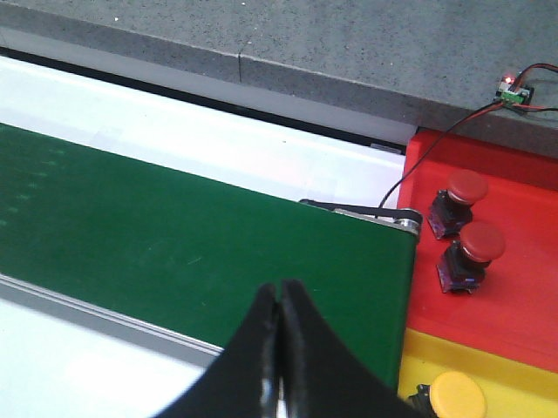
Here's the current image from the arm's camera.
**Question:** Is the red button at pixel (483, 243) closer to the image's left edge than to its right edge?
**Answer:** no

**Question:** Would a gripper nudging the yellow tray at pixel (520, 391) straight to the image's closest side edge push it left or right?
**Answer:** right

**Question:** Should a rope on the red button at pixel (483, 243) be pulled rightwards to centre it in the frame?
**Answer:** no

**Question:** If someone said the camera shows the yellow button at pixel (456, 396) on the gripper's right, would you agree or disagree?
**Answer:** agree

